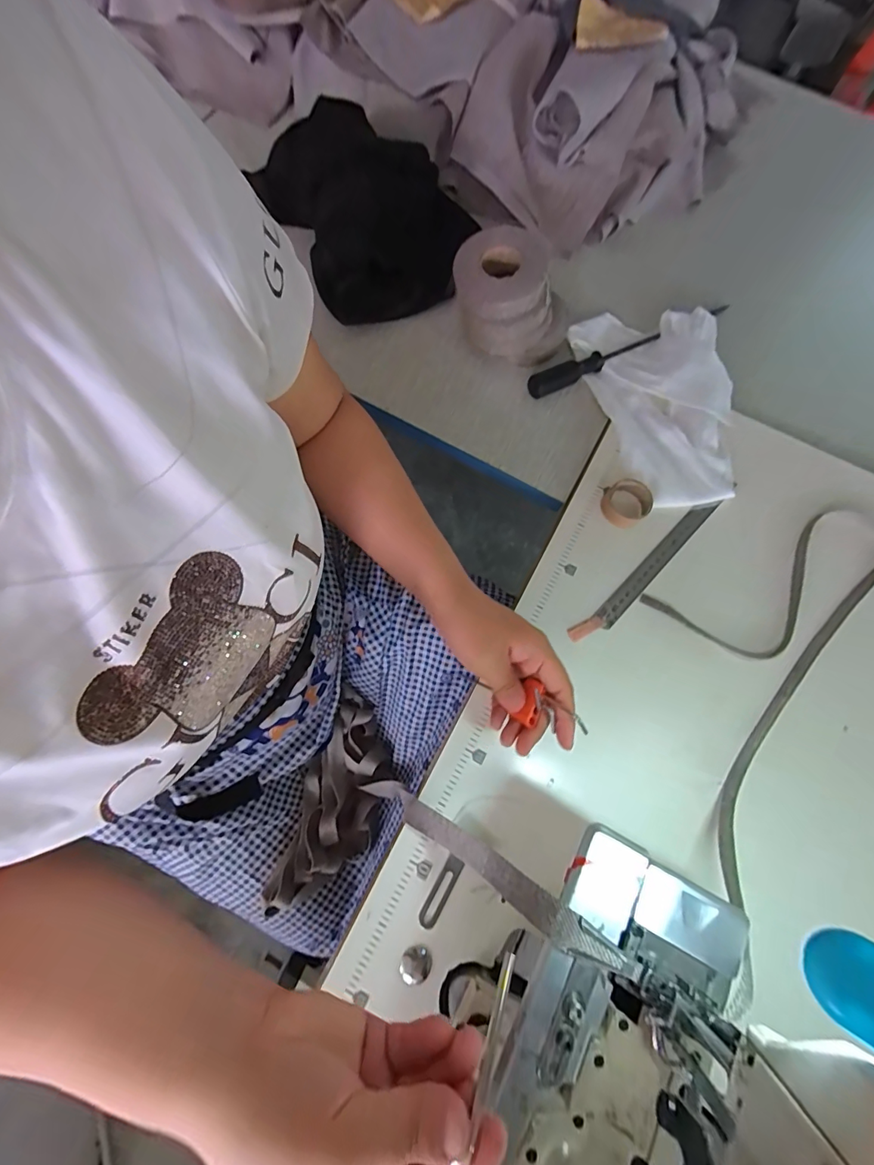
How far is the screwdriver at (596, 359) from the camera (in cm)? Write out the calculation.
Edges: (528, 390), (729, 307)
True size parallel to the image plane: about 25.4 cm
Apparent size = sqrt((729 - 528)^2 + (390 - 307)^2) = 217 px
Focal length: about 440 px
Depth = focal length * true size / apparent size = 440 * 25.4 / 217 = 51.5 cm
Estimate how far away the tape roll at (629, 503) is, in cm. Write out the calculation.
Edges: (600, 503), (653, 503)
True size parallel to the image plane: about 5.4 cm
Apparent size = 653 - 600 = 53 px
Depth = focal length * true size / apparent size = 440 * 5.4 / 53 = 44.8 cm
